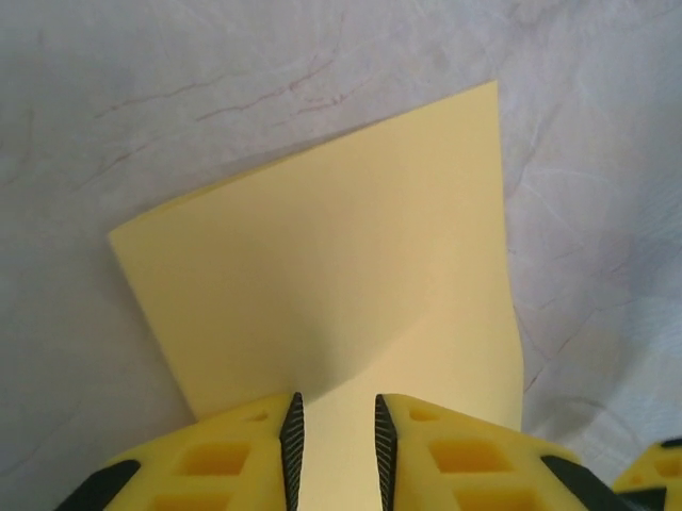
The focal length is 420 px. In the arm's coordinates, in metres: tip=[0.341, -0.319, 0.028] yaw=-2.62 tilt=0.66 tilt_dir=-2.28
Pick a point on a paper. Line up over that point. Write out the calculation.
Paper: pixel (341, 287)
Spot straight below the gripper: (319, 399)
Gap right in the picture ≈ 0.006 m
Gap up in the picture ≈ 0.027 m
Picture right, in the arm's axes = (cos(yaw), sin(yaw)) = (cos(-2.62), sin(-2.62)) = (-0.867, -0.498)
Picture up, in the arm's axes = (-sin(yaw), cos(yaw)) = (0.498, -0.867)
Move = gap right × picture right + gap up × picture up = 0.006 × (-0.867, -0.498) + 0.027 × (0.498, -0.867) = (0.008, -0.026) m
New position = tip + move = (0.341, -0.319) + (0.008, -0.026) = (0.349, -0.345) m
Distance to move = √(0.008² + (-0.026)²) = 0.027 m
Already lined up (within 0.02 m)? 0.027 ≥ 0.02, so no
